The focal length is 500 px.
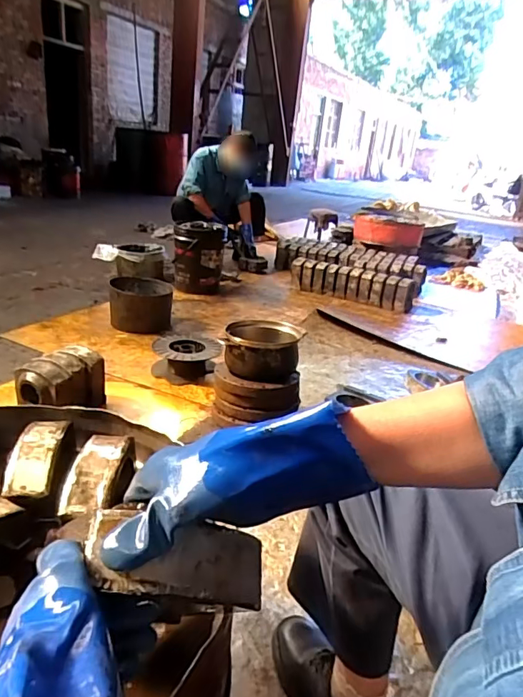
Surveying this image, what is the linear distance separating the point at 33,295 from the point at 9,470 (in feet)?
6.670

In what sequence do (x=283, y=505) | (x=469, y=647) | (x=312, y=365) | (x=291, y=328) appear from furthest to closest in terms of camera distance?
1. (x=312, y=365)
2. (x=291, y=328)
3. (x=283, y=505)
4. (x=469, y=647)

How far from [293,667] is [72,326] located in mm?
1726

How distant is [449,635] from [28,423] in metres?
0.650

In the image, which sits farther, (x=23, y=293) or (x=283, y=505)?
(x=23, y=293)

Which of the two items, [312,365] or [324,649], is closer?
[324,649]

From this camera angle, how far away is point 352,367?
204.8cm

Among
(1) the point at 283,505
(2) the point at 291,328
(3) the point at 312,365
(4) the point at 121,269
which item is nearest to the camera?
(1) the point at 283,505

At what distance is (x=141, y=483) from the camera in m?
0.434

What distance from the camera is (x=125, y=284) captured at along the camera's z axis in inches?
84.46

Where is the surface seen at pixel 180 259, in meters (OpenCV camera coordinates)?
(-0.418, -0.459, 2.555)

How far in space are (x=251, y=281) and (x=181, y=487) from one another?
2.588 meters

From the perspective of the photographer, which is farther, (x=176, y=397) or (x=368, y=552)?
(x=176, y=397)

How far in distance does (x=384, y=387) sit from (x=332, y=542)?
52.69 inches

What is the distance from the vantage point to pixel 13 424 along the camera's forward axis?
0.791 metres

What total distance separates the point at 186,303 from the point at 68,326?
58.6 cm

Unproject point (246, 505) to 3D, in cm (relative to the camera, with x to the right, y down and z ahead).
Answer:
(-1.1, 12.3, 38.8)

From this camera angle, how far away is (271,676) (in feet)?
2.686

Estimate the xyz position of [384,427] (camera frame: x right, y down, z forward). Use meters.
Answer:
(0.095, 0.061, 0.384)

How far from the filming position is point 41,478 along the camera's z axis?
26.19 inches

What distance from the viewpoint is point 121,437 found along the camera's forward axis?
765 millimetres

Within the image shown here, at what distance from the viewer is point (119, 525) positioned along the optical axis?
38.3 cm

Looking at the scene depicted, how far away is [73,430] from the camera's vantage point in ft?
2.611
